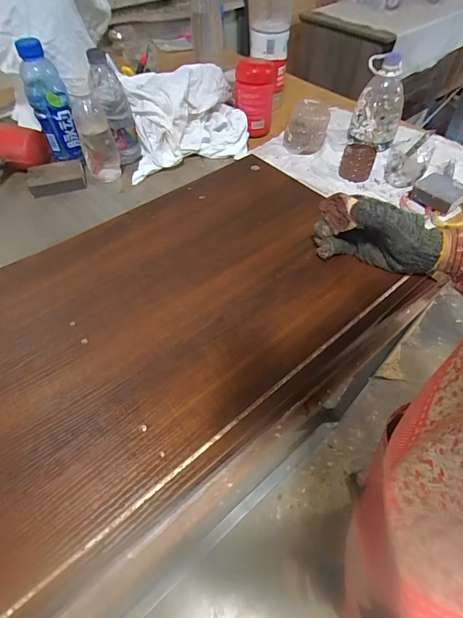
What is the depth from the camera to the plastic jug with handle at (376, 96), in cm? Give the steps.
Edge pixels: (398, 53), (367, 145)
Real span parallel to the image plane ≈ 20.7 cm
Span in pixels = √((398 - 367)² + (145 - 53)²) = 97 px
Focal length ≈ 340 px
Distance from the camera = focal length · real span / span in pixels = 340 · 20.7 / 97 = 72.6 cm
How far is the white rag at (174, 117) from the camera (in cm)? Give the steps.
Edge pixels: (136, 131), (246, 116)
Real span parallel to the image plane ≈ 23.9 cm
Span in pixels = √((246 - 136)² + (131 - 116)²) = 111 px
Distance from the camera = focal length · real span / span in pixels = 340 · 23.9 / 111 = 73.2 cm
